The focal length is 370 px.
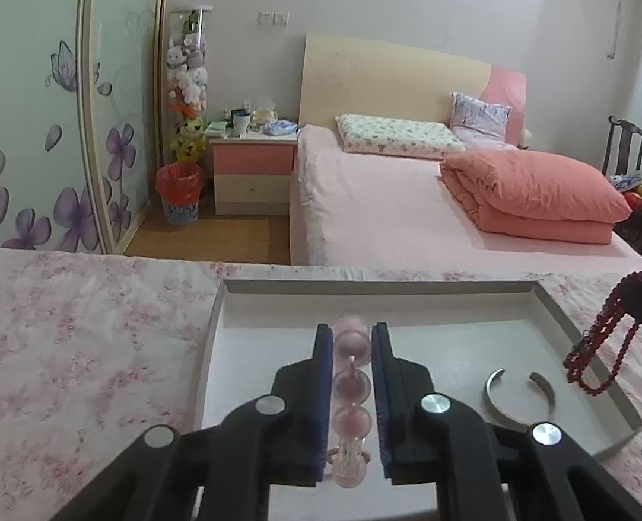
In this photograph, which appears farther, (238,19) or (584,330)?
(238,19)

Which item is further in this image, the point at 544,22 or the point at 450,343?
the point at 544,22

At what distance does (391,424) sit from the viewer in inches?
2.96

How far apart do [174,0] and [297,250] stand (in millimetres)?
1742

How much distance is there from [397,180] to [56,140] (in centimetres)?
140.9

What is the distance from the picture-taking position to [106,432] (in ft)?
0.691

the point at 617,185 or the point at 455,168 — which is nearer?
the point at 455,168

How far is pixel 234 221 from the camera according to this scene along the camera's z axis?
2041mm

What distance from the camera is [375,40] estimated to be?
6.190 ft

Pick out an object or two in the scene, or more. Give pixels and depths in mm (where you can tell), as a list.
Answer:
- silver open bangle (517, 396)
- pink floral cloth (27, 364)
- orange folded quilt (531, 191): 1098 mm
- white tray (234, 298): 324 mm
- pink bead bracelet (352, 383)

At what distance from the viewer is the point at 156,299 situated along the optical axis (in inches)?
13.39

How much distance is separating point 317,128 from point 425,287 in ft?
6.219

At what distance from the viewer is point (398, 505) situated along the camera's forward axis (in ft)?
0.620

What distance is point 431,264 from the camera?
3.349 feet

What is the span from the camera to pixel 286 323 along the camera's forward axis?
32.5 cm

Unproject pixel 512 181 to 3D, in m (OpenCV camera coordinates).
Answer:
(0.658, -0.273, 1.115)

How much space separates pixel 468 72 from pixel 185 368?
2.367 metres

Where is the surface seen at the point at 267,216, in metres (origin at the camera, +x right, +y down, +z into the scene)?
(-0.312, -0.255, 2.109)
